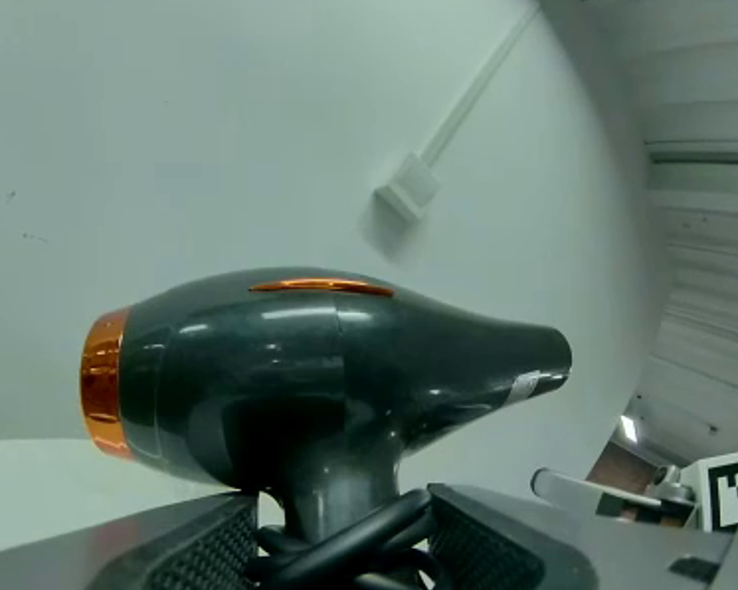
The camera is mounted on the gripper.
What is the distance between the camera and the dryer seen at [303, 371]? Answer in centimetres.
about 9.4 cm
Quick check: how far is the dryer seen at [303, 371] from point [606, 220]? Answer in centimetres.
about 125.8 cm
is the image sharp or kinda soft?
It's a bit soft overall, with fine detail smeared.
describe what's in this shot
A dark hair dryer with orange trim is held between two gripper jaws with its black cord bundled around the handle, in front of a pale wall with a small white box and conduit on it.
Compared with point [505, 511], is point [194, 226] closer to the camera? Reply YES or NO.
NO
